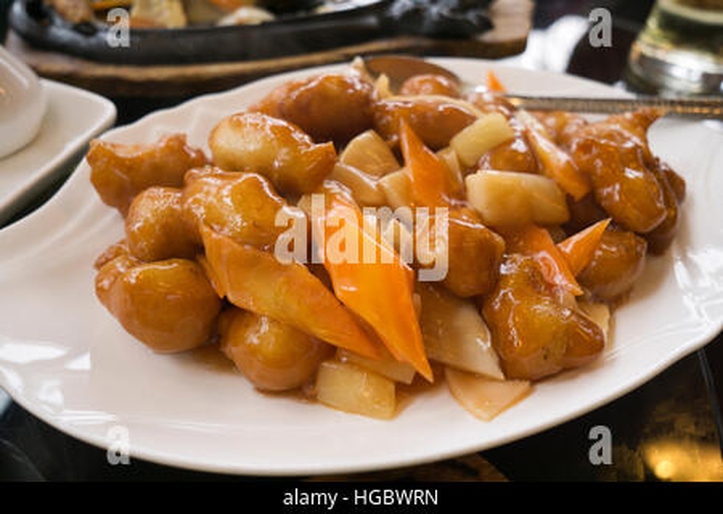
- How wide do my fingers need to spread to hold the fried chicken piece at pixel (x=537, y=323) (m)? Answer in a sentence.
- Measured across, the fried chicken piece at pixel (x=537, y=323) comes to 0.040 meters.
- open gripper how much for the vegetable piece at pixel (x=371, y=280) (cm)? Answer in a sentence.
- In reality, the vegetable piece at pixel (x=371, y=280) is 2.3 centimeters wide.
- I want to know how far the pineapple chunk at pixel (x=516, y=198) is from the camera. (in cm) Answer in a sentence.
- The pineapple chunk at pixel (x=516, y=198) lies at roughly 37.5 centimeters from the camera.
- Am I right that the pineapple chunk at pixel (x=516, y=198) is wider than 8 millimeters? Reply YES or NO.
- YES
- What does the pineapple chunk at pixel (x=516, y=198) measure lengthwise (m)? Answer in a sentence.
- The real-world length of the pineapple chunk at pixel (x=516, y=198) comes to approximately 0.036 meters.
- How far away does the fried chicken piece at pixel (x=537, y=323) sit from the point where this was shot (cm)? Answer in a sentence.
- From where the picture was taken, the fried chicken piece at pixel (x=537, y=323) is about 34.5 centimeters away.
